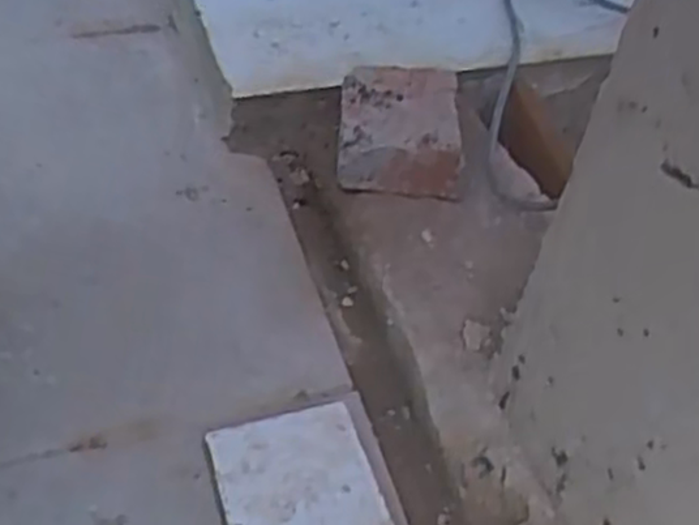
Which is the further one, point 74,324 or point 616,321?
point 74,324

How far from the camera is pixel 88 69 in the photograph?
0.774m

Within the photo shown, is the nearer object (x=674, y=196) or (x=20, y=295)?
(x=674, y=196)

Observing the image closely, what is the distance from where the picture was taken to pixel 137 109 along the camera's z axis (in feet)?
2.486

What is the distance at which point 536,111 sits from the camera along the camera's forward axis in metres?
0.791

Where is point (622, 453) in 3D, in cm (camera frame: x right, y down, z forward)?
(12.3, 8.6, 42.3)

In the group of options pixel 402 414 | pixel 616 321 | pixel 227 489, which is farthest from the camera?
pixel 402 414

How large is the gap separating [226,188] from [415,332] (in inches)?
8.33

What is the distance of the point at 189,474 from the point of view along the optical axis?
1.780ft

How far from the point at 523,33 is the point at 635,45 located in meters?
0.419

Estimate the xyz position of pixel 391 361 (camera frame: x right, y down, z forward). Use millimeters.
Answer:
(28, 64, 609)

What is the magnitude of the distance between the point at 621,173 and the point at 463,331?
20.9cm

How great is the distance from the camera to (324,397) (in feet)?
1.924

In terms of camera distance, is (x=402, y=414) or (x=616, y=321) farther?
(x=402, y=414)

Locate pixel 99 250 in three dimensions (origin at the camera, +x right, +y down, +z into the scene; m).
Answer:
(-0.177, -0.009, 0.660)

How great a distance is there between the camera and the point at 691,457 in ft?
1.255

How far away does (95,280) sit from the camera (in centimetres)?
63.8

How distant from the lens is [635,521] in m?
0.428

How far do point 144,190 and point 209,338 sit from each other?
152 mm

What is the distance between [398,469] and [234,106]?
297mm

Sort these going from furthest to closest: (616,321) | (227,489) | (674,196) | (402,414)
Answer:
(402,414) → (227,489) → (616,321) → (674,196)

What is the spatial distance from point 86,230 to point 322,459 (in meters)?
0.254

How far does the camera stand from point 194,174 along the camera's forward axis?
716mm
